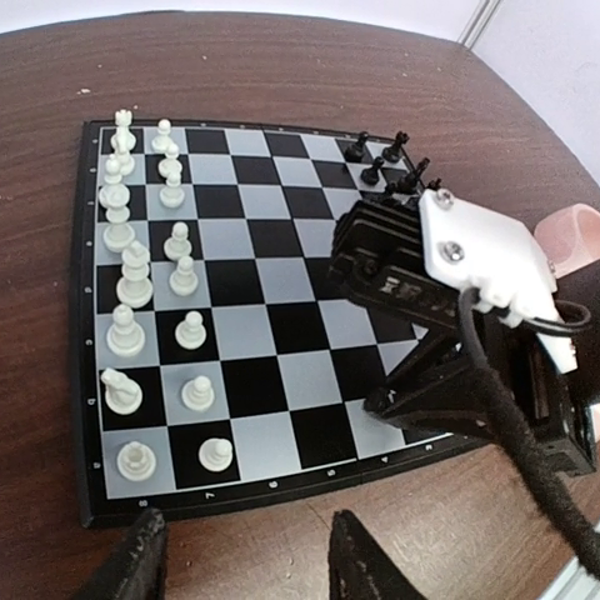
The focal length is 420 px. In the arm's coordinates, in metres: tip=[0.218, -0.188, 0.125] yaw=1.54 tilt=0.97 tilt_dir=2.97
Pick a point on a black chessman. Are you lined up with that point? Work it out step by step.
Black chessman: pixel (393, 150)
Going straight down, the gripper lands at: (200, 531)
Gap right in the image ≈ 0.143 m
Gap up in the image ≈ 0.290 m
Image right, in the arm's axes = (cos(yaw), sin(yaw)) = (cos(1.54), sin(1.54)) = (0.031, 1.000)
Image up, in the arm's axes = (-sin(yaw), cos(yaw)) = (-1.000, 0.031)
Move = gap right * image right + gap up * image up = 0.143 * (0.031, 1.000) + 0.290 * (-1.000, 0.031) = (-0.286, 0.152) m
New position = tip + move = (0.218, -0.188) + (-0.286, 0.152) = (-0.068, -0.036) m
Distance to move = sqrt((-0.286)^2 + 0.152^2) = 0.324 m
Lined up (within 0.02 m)? 0.324 >= 0.02, so no
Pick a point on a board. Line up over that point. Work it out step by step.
Board: pixel (293, 356)
Going straight down, the gripper lands at: (200, 531)
Gap right in the image ≈ 0.045 m
Gap up in the image ≈ 0.094 m
Image right, in the arm's axes = (cos(yaw), sin(yaw)) = (cos(1.54), sin(1.54)) = (0.031, 1.000)
Image up, in the arm's axes = (-sin(yaw), cos(yaw)) = (-1.000, 0.031)
Move = gap right * image right + gap up * image up = 0.045 * (0.031, 1.000) + 0.094 * (-1.000, 0.031) = (-0.093, 0.048) m
New position = tip + move = (0.218, -0.188) + (-0.093, 0.048) = (0.125, -0.140) m
Distance to move = sqrt((-0.093)^2 + 0.048^2) = 0.105 m
Lined up before the move (within 0.02 m)? 0.105 >= 0.02, so no
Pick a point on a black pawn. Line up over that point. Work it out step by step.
Black pawn: pixel (371, 175)
Going straight down, the gripper lands at: (200, 531)
Gap right in the image ≈ 0.116 m
Gap up in the image ≈ 0.252 m
Image right, in the arm's axes = (cos(yaw), sin(yaw)) = (cos(1.54), sin(1.54)) = (0.031, 1.000)
Image up, in the arm's axes = (-sin(yaw), cos(yaw)) = (-1.000, 0.031)
Move = gap right * image right + gap up * image up = 0.116 * (0.031, 1.000) + 0.252 * (-1.000, 0.031) = (-0.248, 0.124) m
New position = tip + move = (0.218, -0.188) + (-0.248, 0.124) = (-0.030, -0.064) m
Distance to move = sqrt((-0.248)^2 + 0.124^2) = 0.277 m
Lined up before the move (within 0.02 m)? 0.277 >= 0.02, so no
